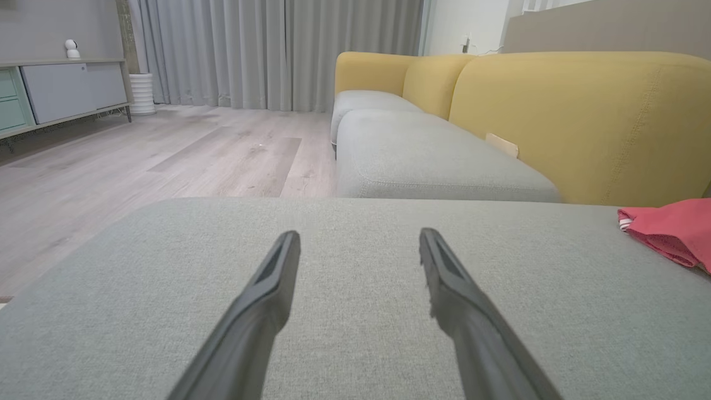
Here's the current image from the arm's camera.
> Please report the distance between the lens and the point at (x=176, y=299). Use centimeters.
28.0 cm
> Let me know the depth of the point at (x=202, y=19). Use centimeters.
333.0 cm
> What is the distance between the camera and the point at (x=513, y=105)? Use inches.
43.6 in
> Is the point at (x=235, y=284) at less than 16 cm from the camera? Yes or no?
no
